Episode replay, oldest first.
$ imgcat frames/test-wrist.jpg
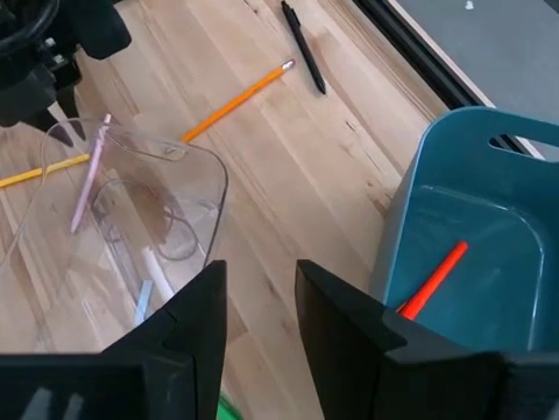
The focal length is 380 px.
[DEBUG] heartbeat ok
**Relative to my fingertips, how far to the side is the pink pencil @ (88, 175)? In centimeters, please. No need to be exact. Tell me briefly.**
Maybe 17 cm left.

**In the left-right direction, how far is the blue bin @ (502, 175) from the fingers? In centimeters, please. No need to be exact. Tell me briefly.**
25 cm right.

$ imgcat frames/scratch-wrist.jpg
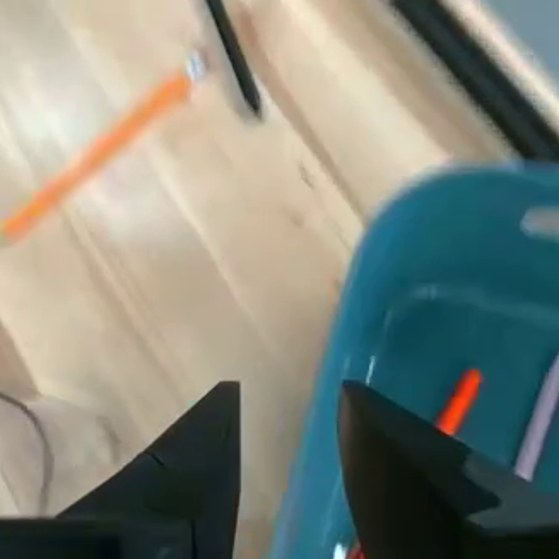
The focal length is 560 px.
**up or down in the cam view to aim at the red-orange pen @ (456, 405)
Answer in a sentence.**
Nudge it down.

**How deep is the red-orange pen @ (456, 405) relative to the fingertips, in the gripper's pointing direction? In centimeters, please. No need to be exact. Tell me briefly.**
About 18 cm along the axis.

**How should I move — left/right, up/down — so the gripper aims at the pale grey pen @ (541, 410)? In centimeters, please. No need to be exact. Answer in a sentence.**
Jog 15 cm right and 10 cm down.

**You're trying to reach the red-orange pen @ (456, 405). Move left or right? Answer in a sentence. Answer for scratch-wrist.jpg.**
The answer is right.

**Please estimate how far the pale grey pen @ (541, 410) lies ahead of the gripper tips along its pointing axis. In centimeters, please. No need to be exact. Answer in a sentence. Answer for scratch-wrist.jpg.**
The pale grey pen @ (541, 410) is 17 cm ahead.

